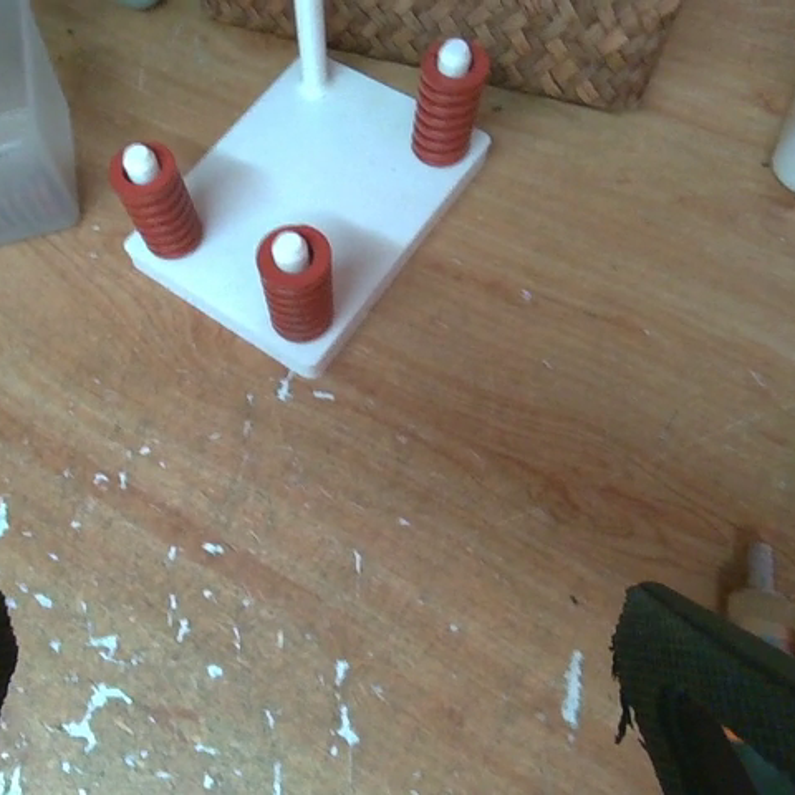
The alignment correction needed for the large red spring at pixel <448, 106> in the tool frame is 5.8 cm right and 5.8 cm up.
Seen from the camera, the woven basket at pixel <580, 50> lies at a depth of 30.9 cm.
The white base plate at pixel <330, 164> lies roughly 28.2 cm from the fingertips.
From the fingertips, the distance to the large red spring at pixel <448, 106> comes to 26.2 cm.
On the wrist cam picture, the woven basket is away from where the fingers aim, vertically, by 8.2 cm up.
